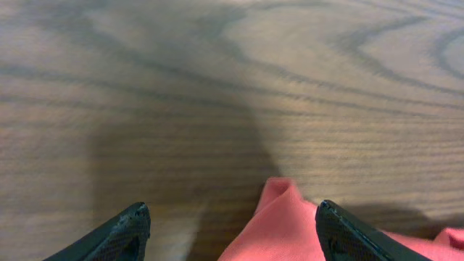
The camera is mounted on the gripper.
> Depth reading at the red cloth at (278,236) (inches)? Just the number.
5.2
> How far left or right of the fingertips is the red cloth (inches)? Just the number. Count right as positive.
1.0
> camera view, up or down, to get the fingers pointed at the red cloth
down
